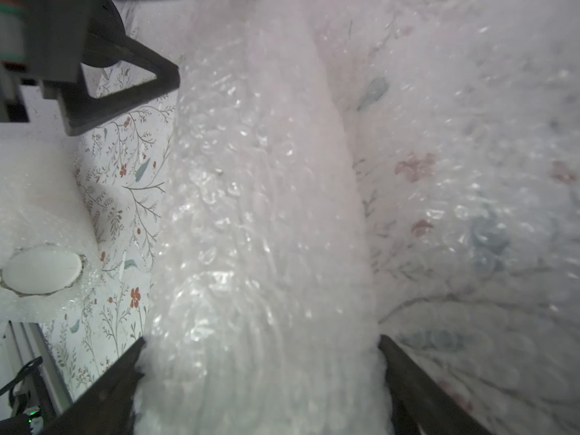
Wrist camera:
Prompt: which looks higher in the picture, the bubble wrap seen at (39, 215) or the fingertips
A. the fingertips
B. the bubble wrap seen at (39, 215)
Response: B

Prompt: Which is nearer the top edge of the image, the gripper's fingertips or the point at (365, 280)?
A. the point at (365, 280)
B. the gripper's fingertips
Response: A

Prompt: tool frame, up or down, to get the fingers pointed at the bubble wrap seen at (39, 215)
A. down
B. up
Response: A

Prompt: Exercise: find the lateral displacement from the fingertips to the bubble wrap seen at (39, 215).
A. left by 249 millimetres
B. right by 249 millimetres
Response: A

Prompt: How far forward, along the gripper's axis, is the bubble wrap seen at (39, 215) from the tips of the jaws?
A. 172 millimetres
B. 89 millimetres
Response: A

